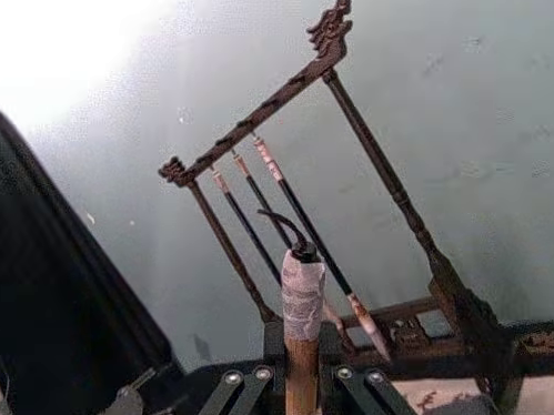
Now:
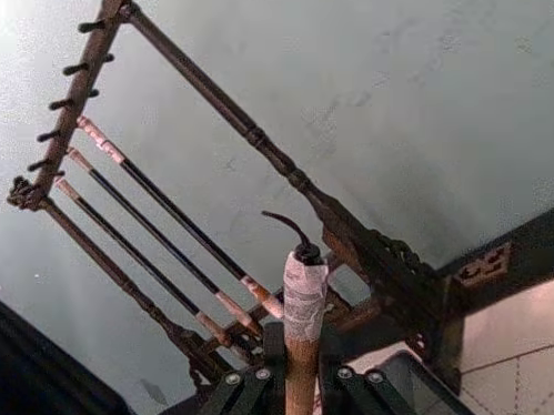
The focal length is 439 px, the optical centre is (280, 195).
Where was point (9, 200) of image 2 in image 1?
[160, 172]
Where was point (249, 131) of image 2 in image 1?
[396, 191]
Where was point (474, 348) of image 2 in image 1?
[528, 406]
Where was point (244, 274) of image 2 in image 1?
[351, 291]
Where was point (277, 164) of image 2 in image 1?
[410, 222]
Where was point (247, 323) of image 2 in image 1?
[338, 328]
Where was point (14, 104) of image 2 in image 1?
[170, 86]
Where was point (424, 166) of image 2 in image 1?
[519, 244]
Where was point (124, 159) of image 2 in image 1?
[282, 178]
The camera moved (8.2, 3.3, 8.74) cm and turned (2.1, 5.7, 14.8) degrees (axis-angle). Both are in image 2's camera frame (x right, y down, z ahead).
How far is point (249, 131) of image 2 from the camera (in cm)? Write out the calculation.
In image 1: (396, 191)
Lens distortion: small
Without the rotation = (396, 191) rotated by (-2.1, -5.7, -14.8) degrees = (348, 184)
Parallax in x = 348 - 249 = 99 px
Pixels from centre = 348 - 280 = 68 px
Depth = (focal length · move right - pixels from centre · move ahead) / parallax = (439 · 8.2 - 68 · 8.74) / 99 = (3599.8 - 594.32) / 99 = 3005.48 / 99 = 30.4 cm
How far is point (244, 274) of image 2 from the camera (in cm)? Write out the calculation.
In image 1: (351, 291)
Lens distortion: small
Without the rotation = (351, 291) rotated by (-2.1, -5.7, -14.8) degrees = (332, 291)
Parallax in x = 332 - 244 = 88 px
Pixels from centre = 332 - 280 = 52 px
Depth = (focal length · move right - pixels from centre · move ahead) / parallax = (439 · 8.2 - 52 · 8.74) / 88 = (3599.8 - 454.48) / 88 = 3145.32 / 88 = 35.7 cm
